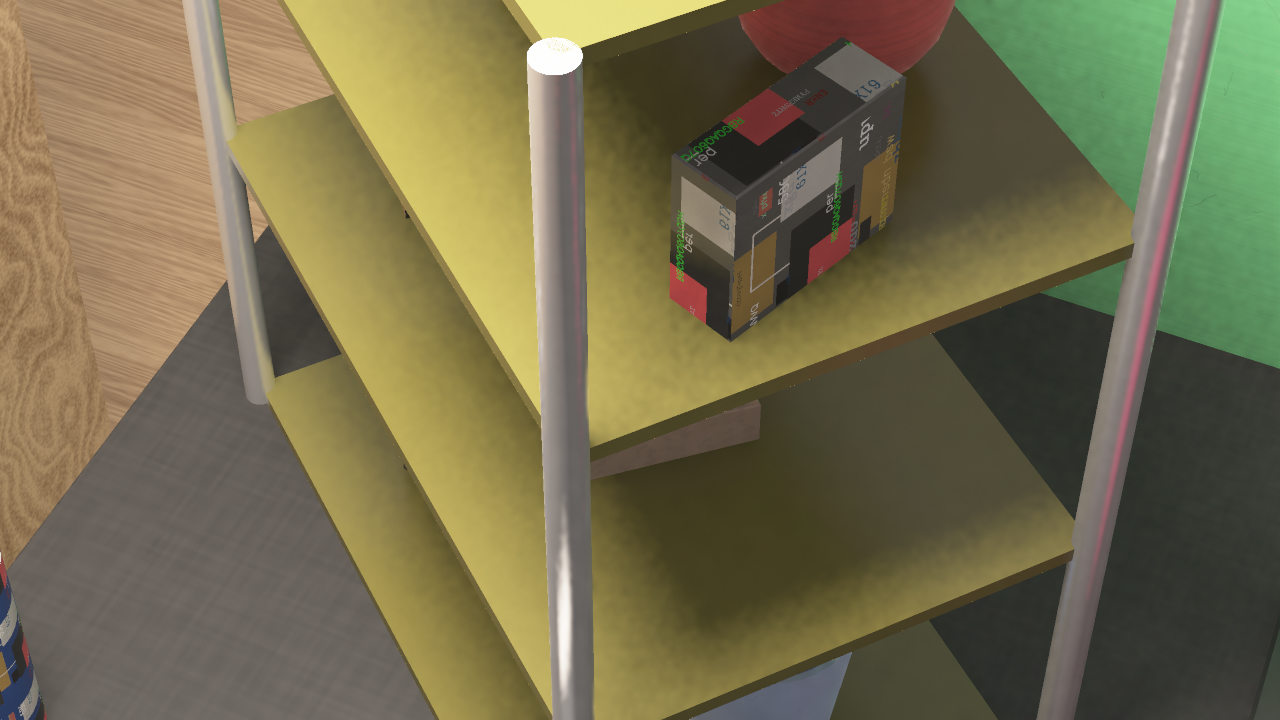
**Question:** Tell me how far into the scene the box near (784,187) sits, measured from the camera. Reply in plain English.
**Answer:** The box near (784,187) lies at roughly 0.910 metres from the camera.

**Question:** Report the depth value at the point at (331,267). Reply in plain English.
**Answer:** The point at (331,267) is at a depth of 1.213 metres.

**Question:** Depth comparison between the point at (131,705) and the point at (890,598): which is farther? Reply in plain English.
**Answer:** Comparing the point at (131,705) with the point at (890,598), the object at greater depth is the point at (131,705).

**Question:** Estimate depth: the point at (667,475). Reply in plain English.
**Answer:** The distance from the camera to the point at (667,475) is 1.134 metres.

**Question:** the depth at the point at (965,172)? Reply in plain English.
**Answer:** The picture puts the point at (965,172) at a depth of 0.999 metres.

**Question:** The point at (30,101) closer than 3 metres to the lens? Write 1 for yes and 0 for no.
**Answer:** 1

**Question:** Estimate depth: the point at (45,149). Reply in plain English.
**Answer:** The range from the camera to the point at (45,149) is 1.778 metres.

